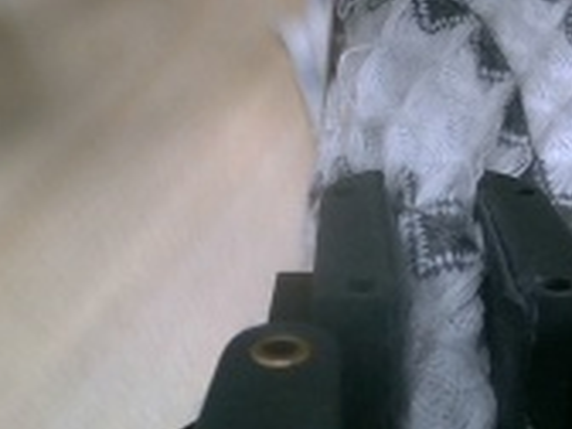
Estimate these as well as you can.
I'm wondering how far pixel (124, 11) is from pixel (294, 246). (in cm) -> 7.5 centimetres
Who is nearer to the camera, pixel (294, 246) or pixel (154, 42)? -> pixel (294, 246)
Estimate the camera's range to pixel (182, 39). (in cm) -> 17.9 centimetres
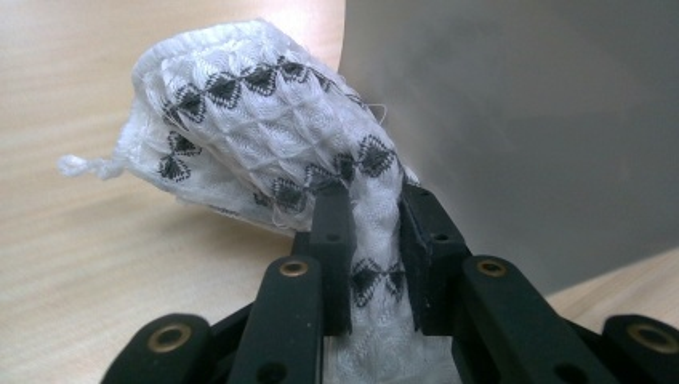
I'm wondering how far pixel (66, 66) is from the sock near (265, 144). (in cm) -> 18.0 centimetres
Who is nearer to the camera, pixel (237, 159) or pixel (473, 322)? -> pixel (473, 322)
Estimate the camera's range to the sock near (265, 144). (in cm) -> 9.0 centimetres
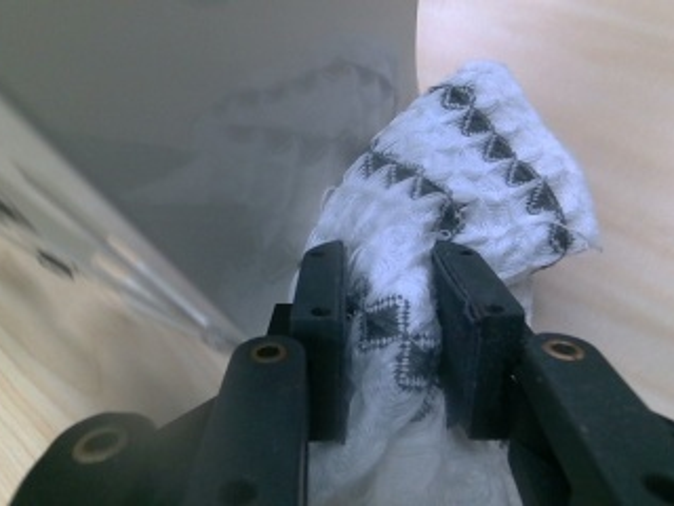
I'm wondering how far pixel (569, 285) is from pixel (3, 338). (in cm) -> 22.1 centimetres
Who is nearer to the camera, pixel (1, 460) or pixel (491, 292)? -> pixel (491, 292)
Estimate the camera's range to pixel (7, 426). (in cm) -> 16.8 centimetres
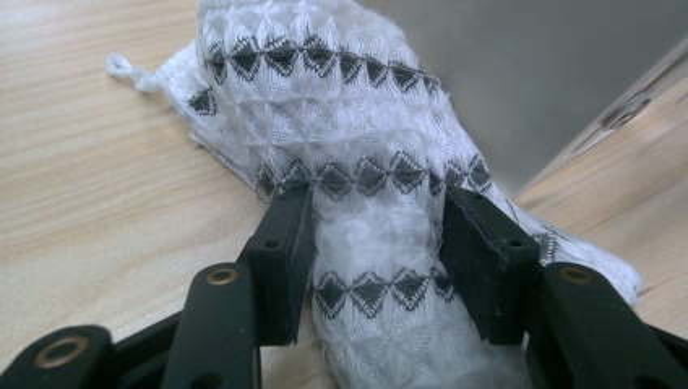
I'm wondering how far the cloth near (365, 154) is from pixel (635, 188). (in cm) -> 12.3 centimetres
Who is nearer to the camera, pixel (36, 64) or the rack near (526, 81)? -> the rack near (526, 81)
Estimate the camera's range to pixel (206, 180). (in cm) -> 12.4 centimetres
